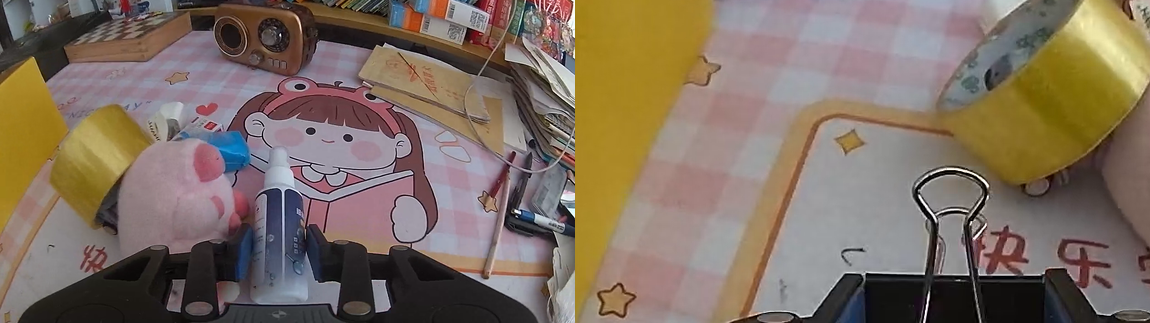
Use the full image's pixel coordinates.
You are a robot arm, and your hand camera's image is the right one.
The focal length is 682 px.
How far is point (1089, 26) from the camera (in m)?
0.250
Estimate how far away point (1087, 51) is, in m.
0.248
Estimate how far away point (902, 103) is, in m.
0.339
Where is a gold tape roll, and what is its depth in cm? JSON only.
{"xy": [1050, 78], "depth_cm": 24.7}
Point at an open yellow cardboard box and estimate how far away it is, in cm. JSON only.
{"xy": [576, 78], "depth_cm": 21.1}
